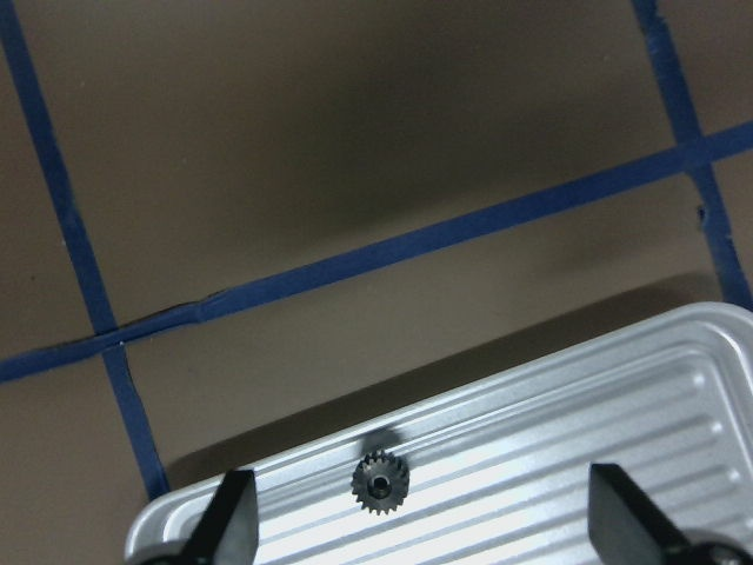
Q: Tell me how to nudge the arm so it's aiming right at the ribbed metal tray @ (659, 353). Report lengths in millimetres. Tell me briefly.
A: Approximately 91 millimetres to the right and 29 millimetres up.
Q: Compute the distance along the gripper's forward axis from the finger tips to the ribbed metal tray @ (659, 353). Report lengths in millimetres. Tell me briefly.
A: 43 millimetres in the pointing direction.
